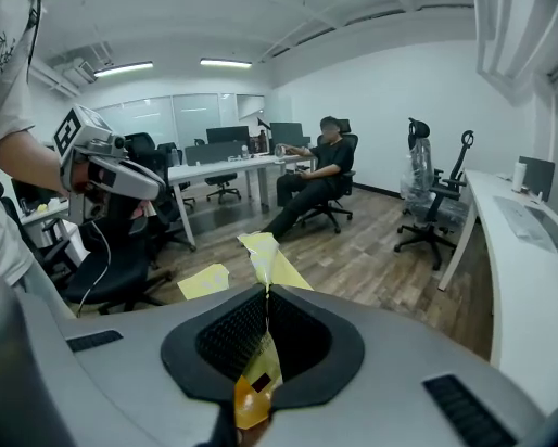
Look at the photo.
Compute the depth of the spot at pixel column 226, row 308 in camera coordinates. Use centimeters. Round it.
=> Around 8 centimeters.
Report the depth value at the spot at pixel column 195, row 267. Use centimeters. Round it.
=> Somewhere near 132 centimeters.
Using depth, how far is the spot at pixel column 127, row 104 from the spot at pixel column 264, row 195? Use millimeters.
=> Looks like 3695 millimeters.
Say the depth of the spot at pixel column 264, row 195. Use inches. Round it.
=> About 100 inches from the camera.
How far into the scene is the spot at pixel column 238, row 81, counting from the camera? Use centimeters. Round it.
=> The camera is 326 centimeters from the spot at pixel column 238, row 81.
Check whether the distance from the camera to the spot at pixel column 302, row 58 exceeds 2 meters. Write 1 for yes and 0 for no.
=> 1
